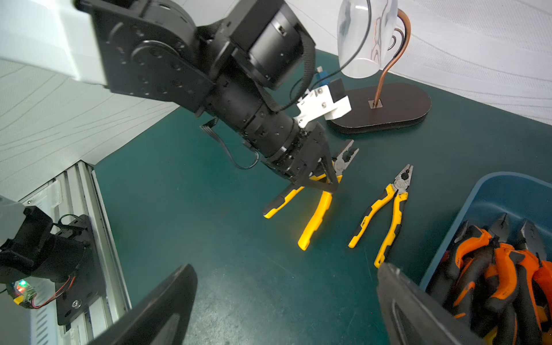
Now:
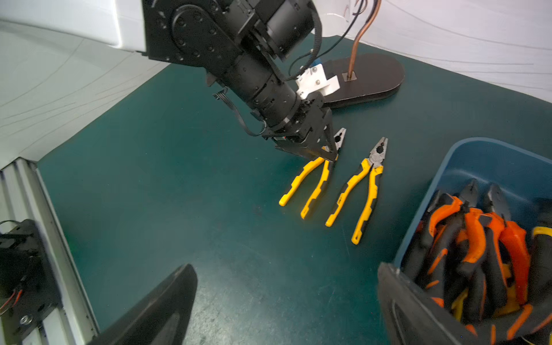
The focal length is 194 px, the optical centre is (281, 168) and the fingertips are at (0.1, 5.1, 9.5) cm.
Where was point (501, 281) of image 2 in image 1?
[535, 323]
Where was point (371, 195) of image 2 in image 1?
[395, 220]
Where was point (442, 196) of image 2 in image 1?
[470, 228]
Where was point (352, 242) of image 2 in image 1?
[374, 266]
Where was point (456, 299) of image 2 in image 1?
[485, 337]
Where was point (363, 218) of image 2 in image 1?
[387, 243]
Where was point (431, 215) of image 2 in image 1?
[457, 246]
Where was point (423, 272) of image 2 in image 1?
[448, 302]
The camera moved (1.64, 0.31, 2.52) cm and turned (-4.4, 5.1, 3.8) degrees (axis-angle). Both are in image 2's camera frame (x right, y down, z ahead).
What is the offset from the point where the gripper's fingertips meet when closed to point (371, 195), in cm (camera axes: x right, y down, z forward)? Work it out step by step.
In image 1: (395, 220)
Lens distortion: small
Corrected for the turn = (395, 220) rotated by (4.4, -5.1, -3.8) degrees = (374, 196)
Disparity in x = 374 - 371 = 3 px, too small to triangulate
Estimated depth ≈ 30.2 cm
Right of the camera ≈ 14.1 cm
Down from the camera ≈ 3.8 cm
Offset = (right, down, depth) - fingertips = (14.1, 3.8, 30.2) - (0.1, 5.1, 9.5) = (14.0, -1.3, 20.7) cm
Between the fingers? no
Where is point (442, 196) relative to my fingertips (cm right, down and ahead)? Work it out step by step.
In image 1: (470, 228)
Lens distortion: small
Corrected for the turn = (470, 228) rotated by (4.4, -5.1, -3.8) degrees = (439, 197)
Disparity in x = 439 - 442 = -3 px, too small to triangulate
Estimated depth ≈ 24.2 cm
Right of the camera ≈ 20.2 cm
Down from the camera ≈ 3.3 cm
Offset = (right, down, depth) - fingertips = (20.2, 3.3, 24.2) - (0.1, 5.1, 9.5) = (20.1, -1.8, 14.7) cm
Between the fingers? no
